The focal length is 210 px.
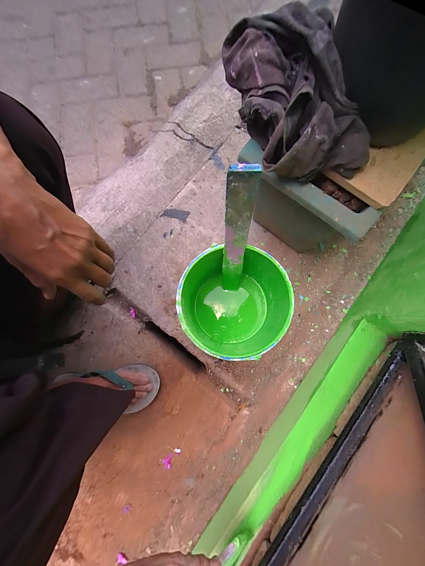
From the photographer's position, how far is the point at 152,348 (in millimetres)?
509

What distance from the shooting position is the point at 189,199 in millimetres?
588

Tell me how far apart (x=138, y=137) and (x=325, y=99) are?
2.370 ft

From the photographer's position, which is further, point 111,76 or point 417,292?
point 111,76

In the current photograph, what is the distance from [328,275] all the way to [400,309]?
0.195 metres

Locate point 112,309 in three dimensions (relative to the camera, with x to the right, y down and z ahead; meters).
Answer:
(-0.252, 0.071, 0.540)

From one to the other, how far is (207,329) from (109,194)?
1.722ft

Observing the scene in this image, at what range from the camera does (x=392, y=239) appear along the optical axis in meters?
0.529

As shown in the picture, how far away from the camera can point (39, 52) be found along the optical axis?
0.883 metres

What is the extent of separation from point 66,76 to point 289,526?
145.1cm

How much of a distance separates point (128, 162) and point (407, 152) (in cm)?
73.3

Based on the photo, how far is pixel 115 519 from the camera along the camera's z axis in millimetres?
440

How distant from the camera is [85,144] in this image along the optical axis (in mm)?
794

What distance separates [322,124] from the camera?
0.867 ft

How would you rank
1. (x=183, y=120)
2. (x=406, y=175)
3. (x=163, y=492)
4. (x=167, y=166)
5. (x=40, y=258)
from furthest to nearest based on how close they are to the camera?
(x=183, y=120)
(x=167, y=166)
(x=163, y=492)
(x=406, y=175)
(x=40, y=258)

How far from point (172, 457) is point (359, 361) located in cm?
45.3

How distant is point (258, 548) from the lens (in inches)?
13.53

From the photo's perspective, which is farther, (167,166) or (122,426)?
(167,166)

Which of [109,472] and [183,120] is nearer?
[109,472]

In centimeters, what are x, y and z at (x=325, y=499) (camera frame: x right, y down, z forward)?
(16.9, 32.3, 29.3)

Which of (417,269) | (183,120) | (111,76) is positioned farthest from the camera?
(111,76)

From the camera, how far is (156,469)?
456mm

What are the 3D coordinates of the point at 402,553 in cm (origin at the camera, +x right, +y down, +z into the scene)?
(18.9, 26.9, 19.1)
